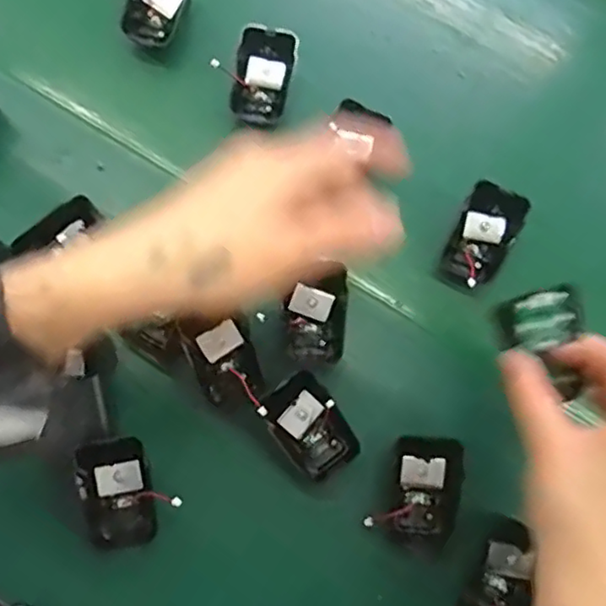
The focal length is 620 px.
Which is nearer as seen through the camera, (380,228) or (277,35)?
(380,228)

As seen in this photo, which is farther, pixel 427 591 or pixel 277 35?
pixel 277 35

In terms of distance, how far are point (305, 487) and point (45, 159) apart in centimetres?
30.4

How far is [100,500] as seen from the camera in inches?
15.60

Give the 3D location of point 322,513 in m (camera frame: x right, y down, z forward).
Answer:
(0.013, 0.139, 0.408)

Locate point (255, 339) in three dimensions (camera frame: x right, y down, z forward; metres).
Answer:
(-0.032, 0.024, 0.410)

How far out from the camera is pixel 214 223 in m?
0.278

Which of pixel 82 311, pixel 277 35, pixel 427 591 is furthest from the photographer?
pixel 277 35

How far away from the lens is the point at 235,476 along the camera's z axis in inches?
16.18

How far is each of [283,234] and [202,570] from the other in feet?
0.809

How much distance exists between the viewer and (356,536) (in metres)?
0.400

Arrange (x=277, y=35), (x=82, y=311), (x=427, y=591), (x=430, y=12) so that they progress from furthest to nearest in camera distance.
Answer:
(x=430, y=12), (x=277, y=35), (x=427, y=591), (x=82, y=311)

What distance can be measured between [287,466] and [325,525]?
0.045 m

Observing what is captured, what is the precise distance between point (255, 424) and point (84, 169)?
22.8 centimetres

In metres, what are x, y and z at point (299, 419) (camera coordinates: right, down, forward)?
(-0.003, 0.077, 0.408)

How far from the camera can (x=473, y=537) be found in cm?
38.2

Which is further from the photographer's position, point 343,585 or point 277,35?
point 277,35

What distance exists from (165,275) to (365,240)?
8.9 cm

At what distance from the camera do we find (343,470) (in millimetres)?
413

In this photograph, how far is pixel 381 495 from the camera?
40.3 cm

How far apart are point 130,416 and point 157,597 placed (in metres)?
0.115

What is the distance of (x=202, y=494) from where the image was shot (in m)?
0.407

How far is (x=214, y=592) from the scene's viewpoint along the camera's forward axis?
1.303 feet
